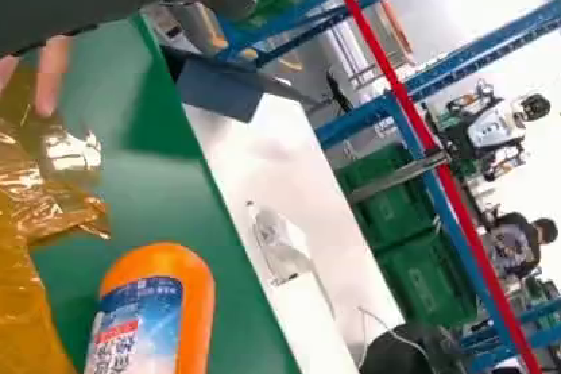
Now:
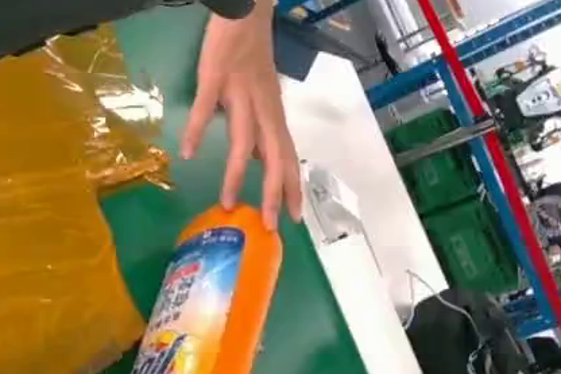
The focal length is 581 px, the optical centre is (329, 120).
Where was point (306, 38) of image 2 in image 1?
[250, 81]
